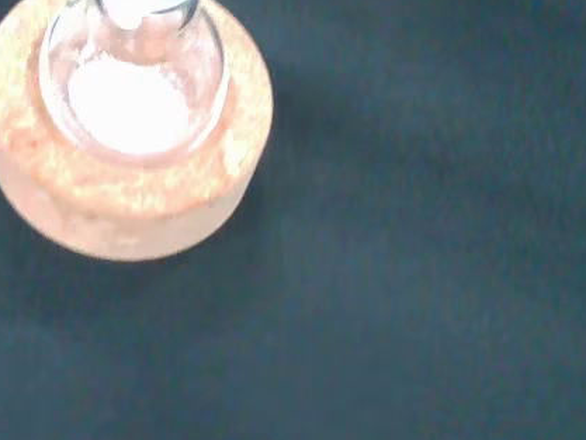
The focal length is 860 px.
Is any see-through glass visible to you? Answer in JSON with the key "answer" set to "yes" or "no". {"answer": "yes"}
Camera distance of the surface at [73, 55] (centimetres)? 22.1
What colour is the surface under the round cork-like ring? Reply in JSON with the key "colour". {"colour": "dark blue-grey"}
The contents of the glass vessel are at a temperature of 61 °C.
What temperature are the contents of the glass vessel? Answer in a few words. 61 °C
Which of the flask seen at [137, 79] and the surface at [537, 203] is at the front, depth-wise? flask seen at [137, 79]
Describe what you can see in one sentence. A clear glass vessel with a bright white patch inside sits in a round, tan, cork-like ring at the upper left of a plain dark surface.
